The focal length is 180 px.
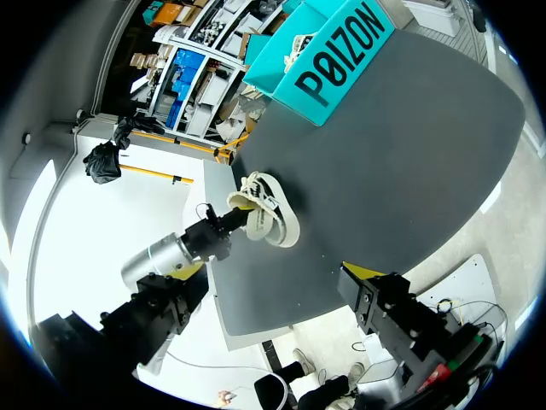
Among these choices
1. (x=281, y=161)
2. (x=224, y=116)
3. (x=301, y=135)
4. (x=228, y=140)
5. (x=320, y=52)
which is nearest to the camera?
(x=320, y=52)

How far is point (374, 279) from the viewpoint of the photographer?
0.260 feet

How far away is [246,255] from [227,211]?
164mm

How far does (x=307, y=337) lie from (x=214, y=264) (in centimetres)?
105.1

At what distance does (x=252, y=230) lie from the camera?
0.406 metres

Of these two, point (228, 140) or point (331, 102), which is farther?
point (228, 140)

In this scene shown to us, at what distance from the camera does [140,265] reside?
29.7 cm

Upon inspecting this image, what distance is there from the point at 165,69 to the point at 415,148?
2.410 meters

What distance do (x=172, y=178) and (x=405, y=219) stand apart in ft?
5.573

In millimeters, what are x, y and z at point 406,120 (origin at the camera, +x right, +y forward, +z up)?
(239, 235, 150)

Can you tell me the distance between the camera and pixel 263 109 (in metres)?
1.762

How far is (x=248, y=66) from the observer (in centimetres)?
156.4

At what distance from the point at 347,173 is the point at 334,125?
0.418ft

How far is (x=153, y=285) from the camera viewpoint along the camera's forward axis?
2.66 inches

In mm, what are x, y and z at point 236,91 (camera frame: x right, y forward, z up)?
(-540, 2170, 1594)

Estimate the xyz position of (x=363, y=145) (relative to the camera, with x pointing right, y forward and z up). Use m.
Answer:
(0.173, 0.310, 0.114)

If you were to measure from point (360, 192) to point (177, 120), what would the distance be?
243.0 centimetres

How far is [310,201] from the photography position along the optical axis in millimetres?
402

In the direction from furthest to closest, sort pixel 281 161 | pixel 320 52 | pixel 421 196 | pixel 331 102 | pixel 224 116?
pixel 224 116, pixel 281 161, pixel 331 102, pixel 320 52, pixel 421 196

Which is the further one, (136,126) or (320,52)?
(136,126)

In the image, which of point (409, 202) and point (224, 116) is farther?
point (224, 116)

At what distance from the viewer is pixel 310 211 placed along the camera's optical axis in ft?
1.291

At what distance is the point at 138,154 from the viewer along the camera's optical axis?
68.89 inches
